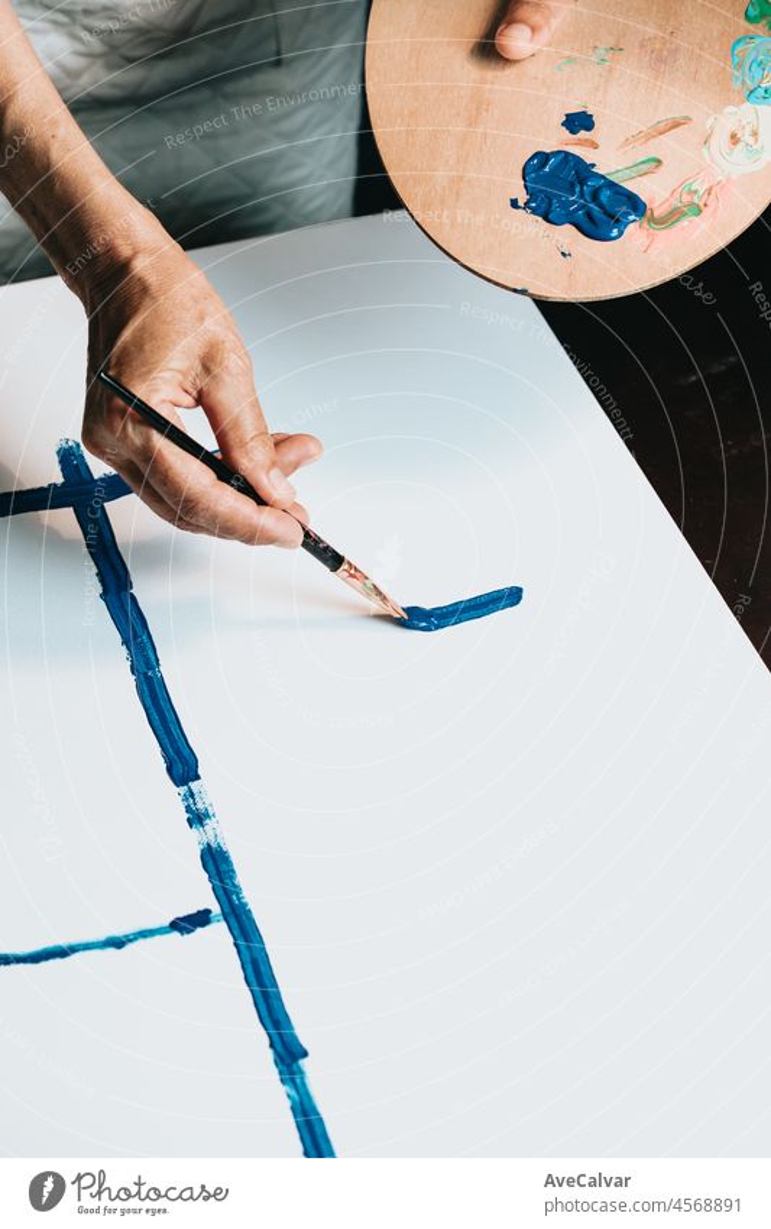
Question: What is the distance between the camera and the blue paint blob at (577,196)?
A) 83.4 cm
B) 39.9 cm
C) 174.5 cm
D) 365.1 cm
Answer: A

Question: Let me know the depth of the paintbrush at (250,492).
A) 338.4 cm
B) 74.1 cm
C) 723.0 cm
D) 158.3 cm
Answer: B

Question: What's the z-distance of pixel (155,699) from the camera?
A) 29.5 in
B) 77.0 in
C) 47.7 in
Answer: A

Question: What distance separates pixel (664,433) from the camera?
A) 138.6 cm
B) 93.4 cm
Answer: B

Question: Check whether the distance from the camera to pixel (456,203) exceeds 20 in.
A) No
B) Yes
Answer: B

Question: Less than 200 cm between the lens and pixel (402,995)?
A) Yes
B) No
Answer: A

